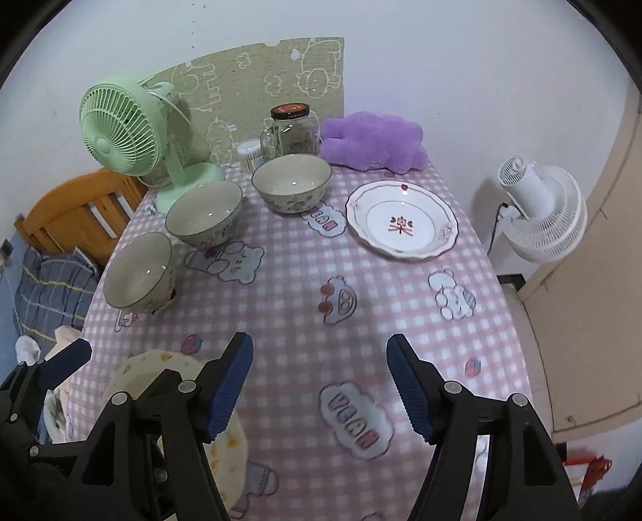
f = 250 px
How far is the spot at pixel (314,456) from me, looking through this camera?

approximately 20.3 cm

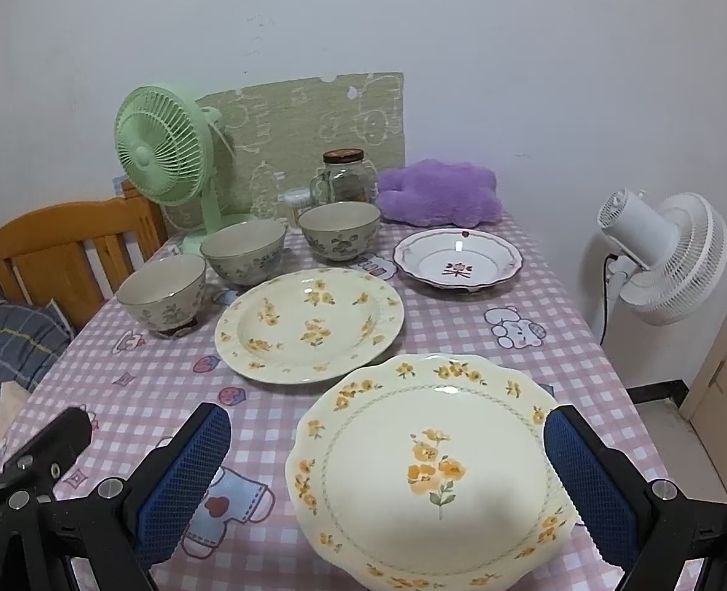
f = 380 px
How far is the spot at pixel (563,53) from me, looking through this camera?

approximately 55.4 cm

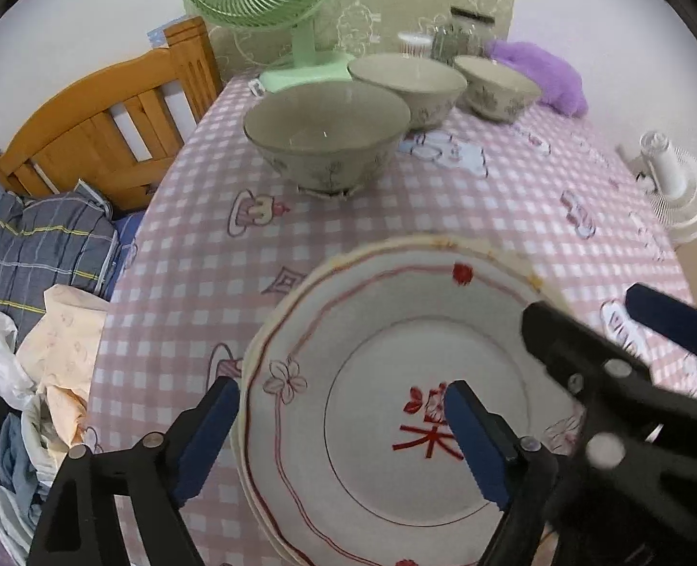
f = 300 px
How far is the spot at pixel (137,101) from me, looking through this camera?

approximately 42.5 cm

